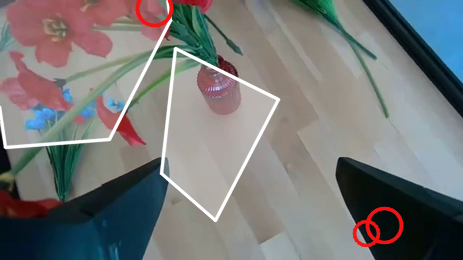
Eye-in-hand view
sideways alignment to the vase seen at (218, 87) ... 1.0 in to the left
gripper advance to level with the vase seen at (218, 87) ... 8.2 in
